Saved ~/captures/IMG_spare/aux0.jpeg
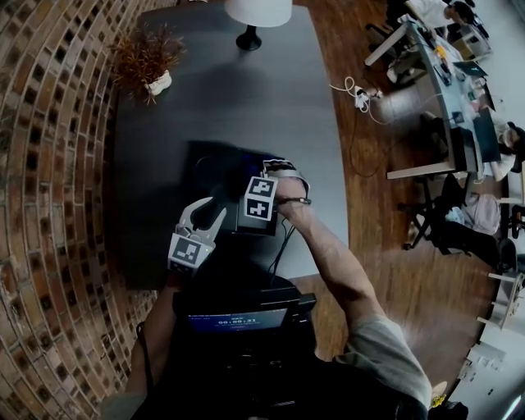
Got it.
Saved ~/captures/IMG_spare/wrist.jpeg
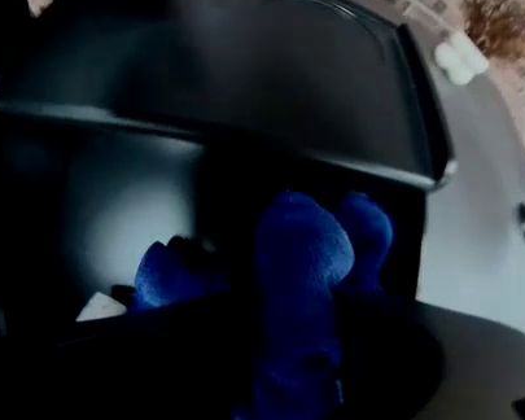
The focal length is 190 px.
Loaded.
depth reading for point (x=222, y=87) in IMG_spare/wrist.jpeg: 6.5 cm
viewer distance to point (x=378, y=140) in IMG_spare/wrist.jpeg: 7.3 cm
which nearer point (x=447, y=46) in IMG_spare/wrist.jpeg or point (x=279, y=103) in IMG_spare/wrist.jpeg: Point (x=279, y=103) in IMG_spare/wrist.jpeg
